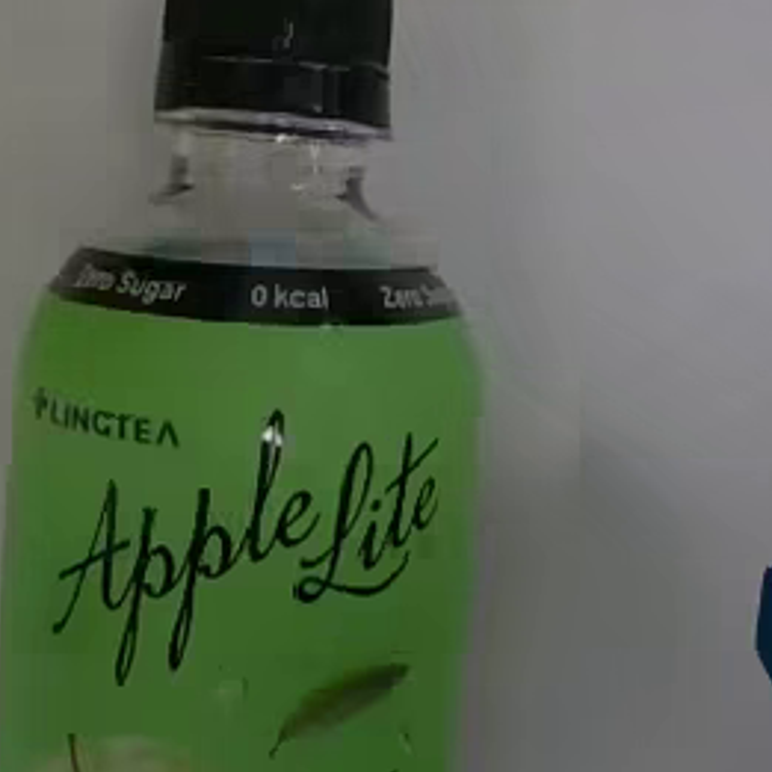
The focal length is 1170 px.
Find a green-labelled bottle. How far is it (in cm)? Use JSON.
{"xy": [229, 658], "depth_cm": 12.9}
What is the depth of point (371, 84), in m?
0.143
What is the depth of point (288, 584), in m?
0.129
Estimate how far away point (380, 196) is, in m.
0.186
